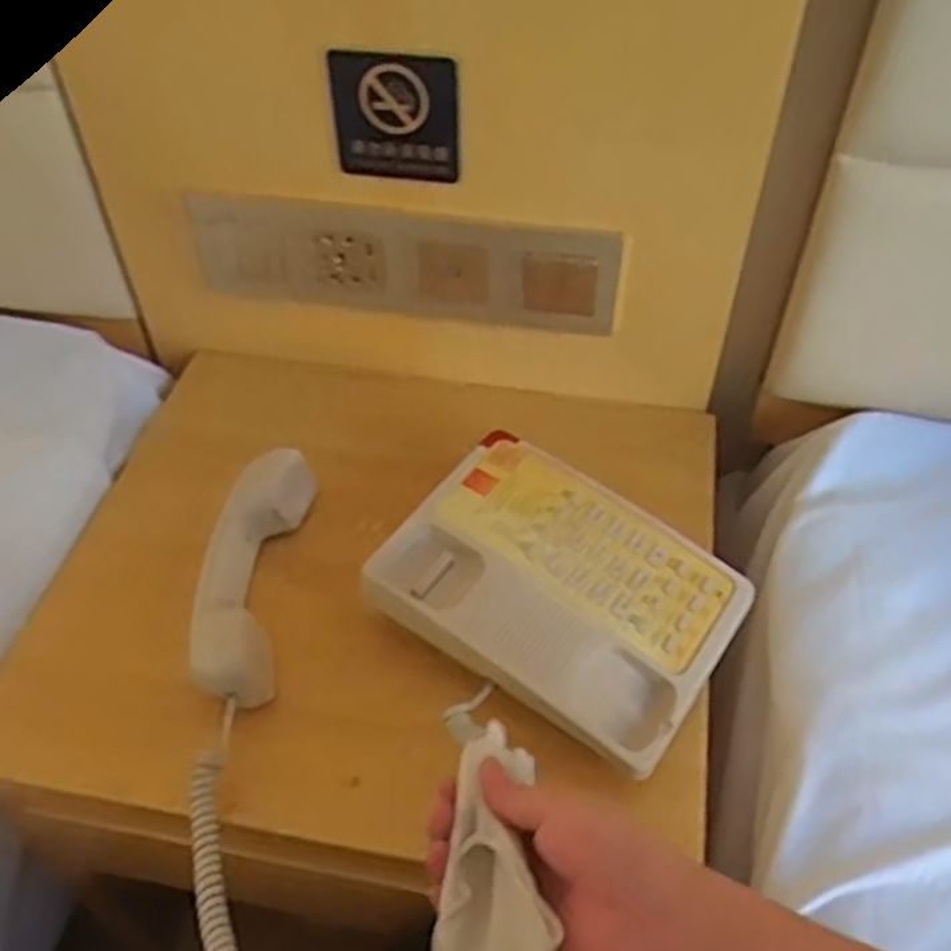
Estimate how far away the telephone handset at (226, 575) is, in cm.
65.3
